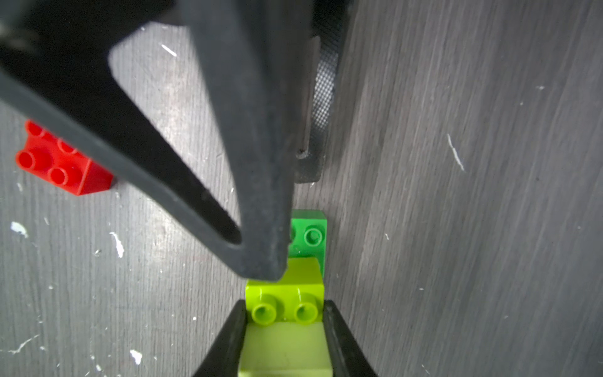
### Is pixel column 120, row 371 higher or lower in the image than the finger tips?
lower

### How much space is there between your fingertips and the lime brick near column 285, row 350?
roughly 0.020 m

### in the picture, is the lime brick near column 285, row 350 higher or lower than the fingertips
lower

